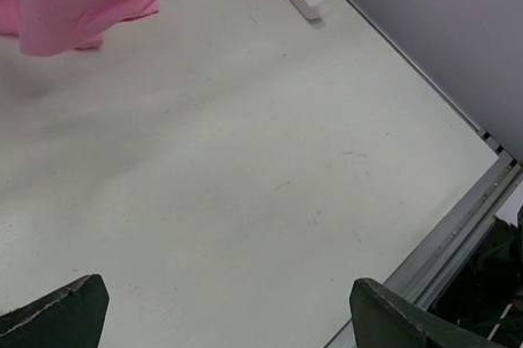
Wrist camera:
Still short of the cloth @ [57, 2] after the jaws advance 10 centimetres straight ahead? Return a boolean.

True

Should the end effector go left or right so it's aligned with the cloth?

To center on the cloth, the arm must translate left.

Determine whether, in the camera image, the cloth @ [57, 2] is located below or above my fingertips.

In the camera image, the cloth @ [57, 2] is above the fingertips.

